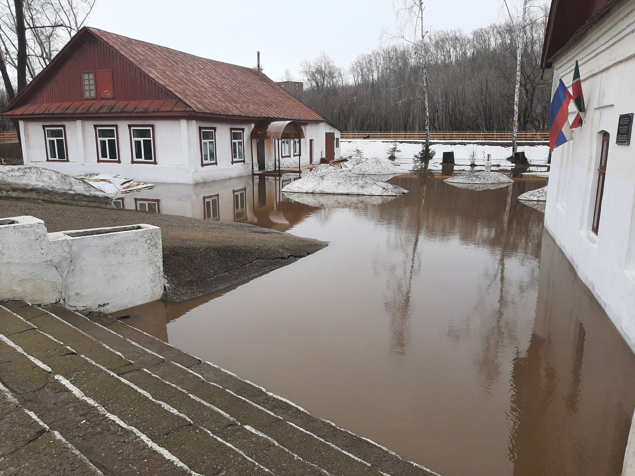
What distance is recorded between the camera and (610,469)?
3648mm

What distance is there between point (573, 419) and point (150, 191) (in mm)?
16441

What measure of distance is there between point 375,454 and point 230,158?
66.6ft

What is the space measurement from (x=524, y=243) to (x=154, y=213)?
869 cm

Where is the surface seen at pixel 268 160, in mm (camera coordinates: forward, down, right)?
(26266, -4186, -2651)

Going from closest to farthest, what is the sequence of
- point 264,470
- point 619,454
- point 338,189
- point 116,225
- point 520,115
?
1. point 264,470
2. point 619,454
3. point 116,225
4. point 338,189
5. point 520,115

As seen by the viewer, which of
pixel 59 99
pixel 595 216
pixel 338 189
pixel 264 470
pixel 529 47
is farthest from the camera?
pixel 529 47

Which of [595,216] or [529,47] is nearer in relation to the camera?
[595,216]

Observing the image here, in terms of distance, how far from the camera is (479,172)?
2422cm

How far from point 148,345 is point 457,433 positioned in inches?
130

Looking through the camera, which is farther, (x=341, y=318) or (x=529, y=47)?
(x=529, y=47)

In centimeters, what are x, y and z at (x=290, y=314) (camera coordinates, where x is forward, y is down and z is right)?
(660, 103, -36)

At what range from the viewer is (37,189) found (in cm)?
1295

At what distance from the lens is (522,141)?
34438 mm

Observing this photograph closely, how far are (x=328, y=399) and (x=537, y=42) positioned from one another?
50.1 meters

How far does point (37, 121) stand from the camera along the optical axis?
22.9m

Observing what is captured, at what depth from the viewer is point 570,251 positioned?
29.7 ft

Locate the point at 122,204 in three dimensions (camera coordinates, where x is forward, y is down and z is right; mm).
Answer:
(15164, -1056, -6076)

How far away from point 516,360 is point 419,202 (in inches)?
445

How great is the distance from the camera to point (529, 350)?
5598 mm

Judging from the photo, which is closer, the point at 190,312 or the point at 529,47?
the point at 190,312

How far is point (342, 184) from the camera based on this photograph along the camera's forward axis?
734 inches

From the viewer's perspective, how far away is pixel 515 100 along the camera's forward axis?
28578mm
